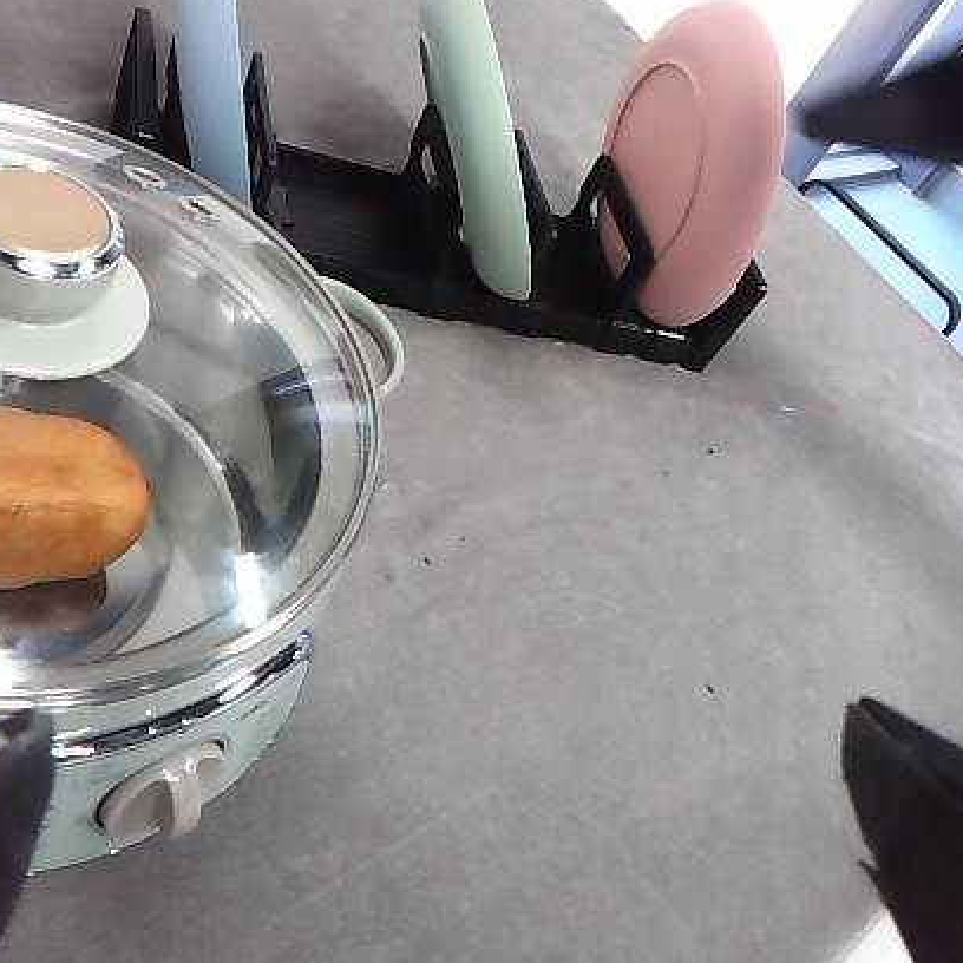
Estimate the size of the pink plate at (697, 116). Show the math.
True size ≈ 18.4 cm
Opposite edges: (687, 10), (705, 314)
Size in the image = √((705 − 687)² + (314 − 10)²) = 305 px
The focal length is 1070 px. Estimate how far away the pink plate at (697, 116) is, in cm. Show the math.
Distance = focal length × true size / size in the image = 1070 × 18.4 / 305 = 64.6 cm
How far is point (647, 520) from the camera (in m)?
0.637
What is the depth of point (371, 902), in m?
0.420
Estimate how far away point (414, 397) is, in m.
0.620
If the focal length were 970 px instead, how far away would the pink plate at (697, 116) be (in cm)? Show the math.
Distance = focal length × true size / size in the image = 970 × 18.4 / 305 = 58.5 cm
